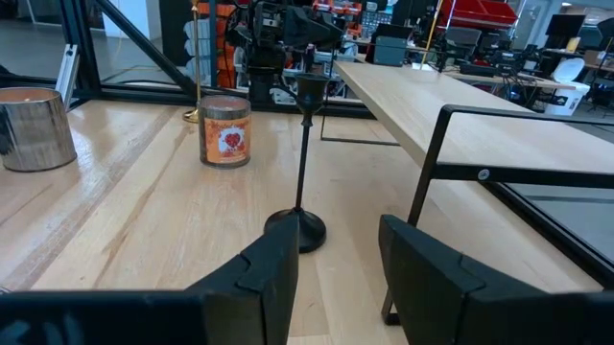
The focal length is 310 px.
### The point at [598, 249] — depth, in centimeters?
Roughly 33.9 centimeters.

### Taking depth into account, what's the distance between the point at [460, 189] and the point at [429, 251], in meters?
0.455 meters

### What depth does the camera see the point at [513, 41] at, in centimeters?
Roughly 446.5 centimeters.

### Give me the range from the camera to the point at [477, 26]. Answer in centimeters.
It's 403.3 centimeters away.

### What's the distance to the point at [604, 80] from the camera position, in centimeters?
That's 465.7 centimeters.

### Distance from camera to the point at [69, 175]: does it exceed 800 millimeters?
No.

